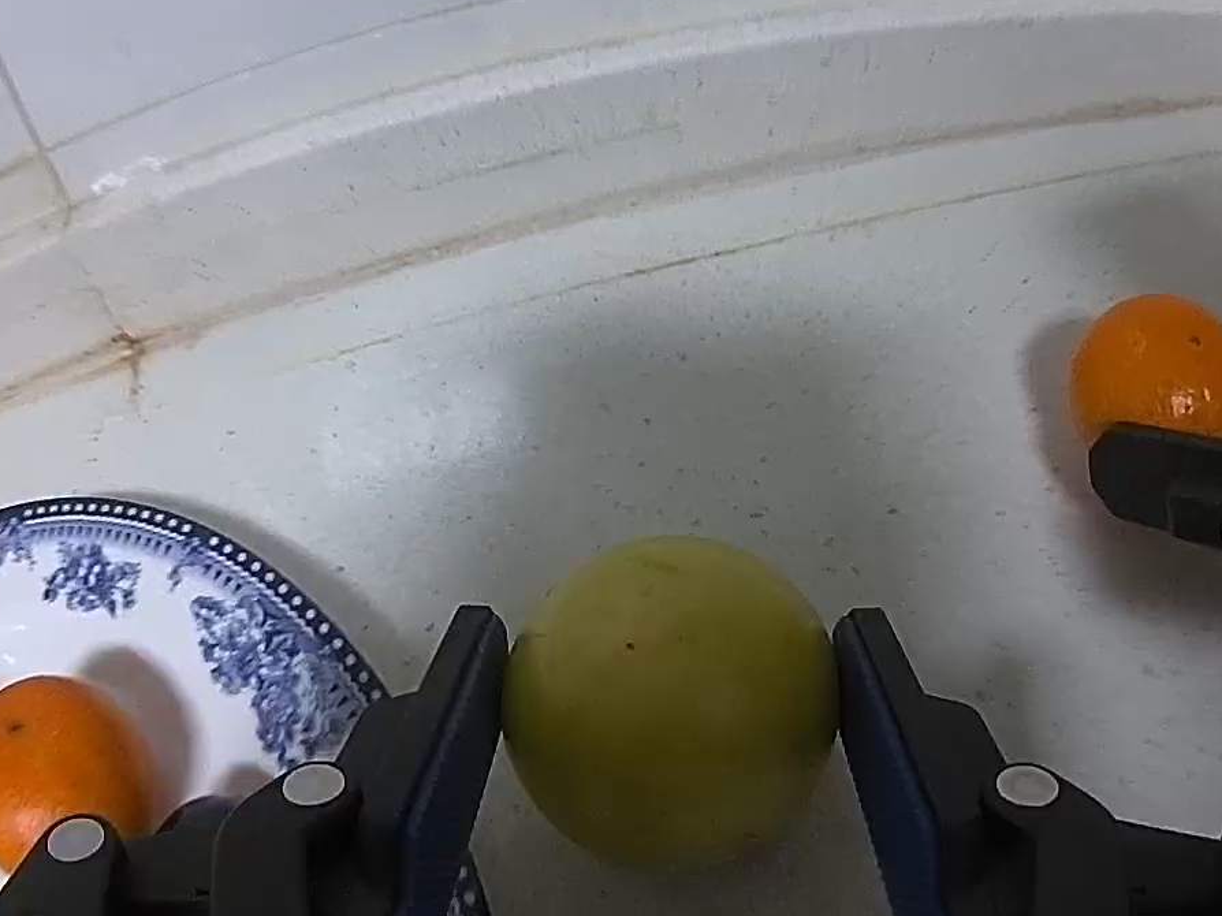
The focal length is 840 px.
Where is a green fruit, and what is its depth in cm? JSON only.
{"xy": [666, 684], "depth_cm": 9.4}
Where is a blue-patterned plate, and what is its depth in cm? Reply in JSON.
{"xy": [234, 678], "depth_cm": 13.7}
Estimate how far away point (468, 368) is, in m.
0.196
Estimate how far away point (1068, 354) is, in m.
0.192
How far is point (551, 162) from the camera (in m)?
0.214
